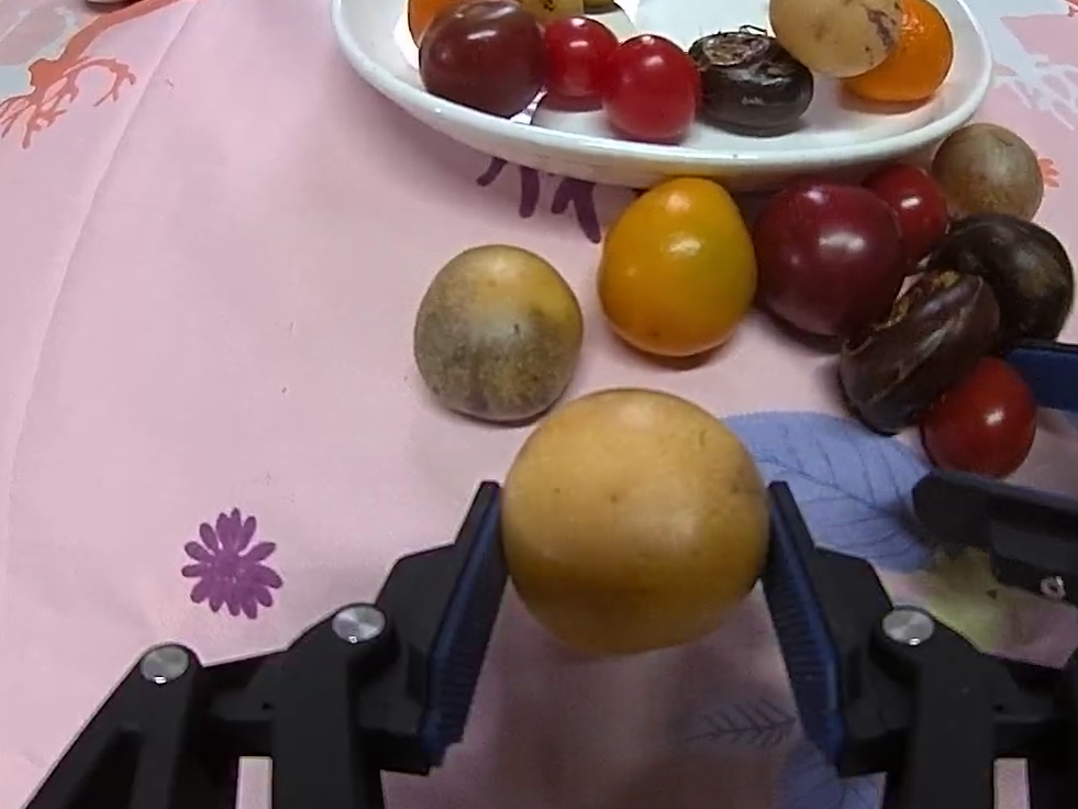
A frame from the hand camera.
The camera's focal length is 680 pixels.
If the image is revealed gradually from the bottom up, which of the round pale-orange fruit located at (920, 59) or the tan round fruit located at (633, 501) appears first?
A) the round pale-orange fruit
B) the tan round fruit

B

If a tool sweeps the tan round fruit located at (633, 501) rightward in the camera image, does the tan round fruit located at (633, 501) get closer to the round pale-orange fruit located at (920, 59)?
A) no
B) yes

B

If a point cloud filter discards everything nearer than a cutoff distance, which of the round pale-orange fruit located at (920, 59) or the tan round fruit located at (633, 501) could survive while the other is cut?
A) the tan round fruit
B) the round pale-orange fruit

B

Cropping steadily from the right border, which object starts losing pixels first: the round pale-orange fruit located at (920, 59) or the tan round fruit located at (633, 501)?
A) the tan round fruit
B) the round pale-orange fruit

B

